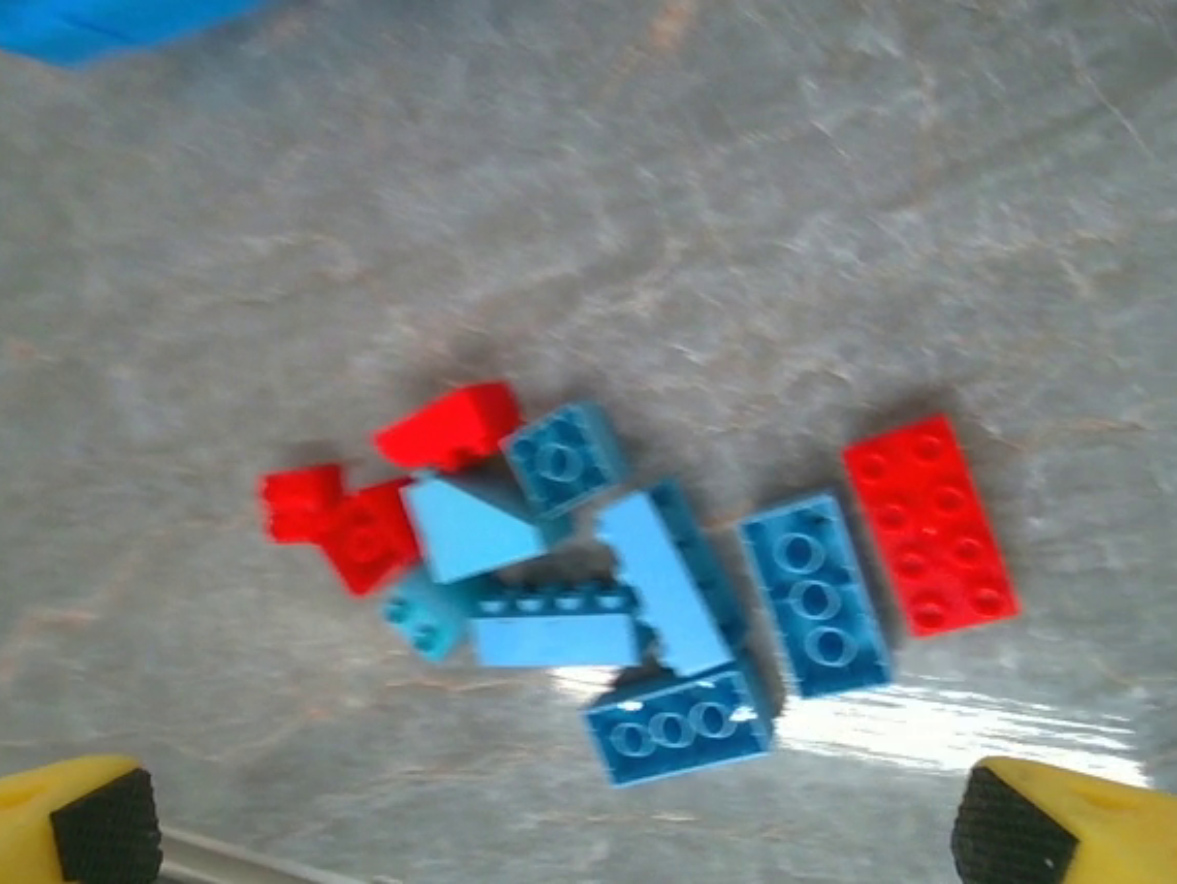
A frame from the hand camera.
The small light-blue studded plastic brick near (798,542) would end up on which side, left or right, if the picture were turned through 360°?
Right

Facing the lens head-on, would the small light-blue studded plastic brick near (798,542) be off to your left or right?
Left

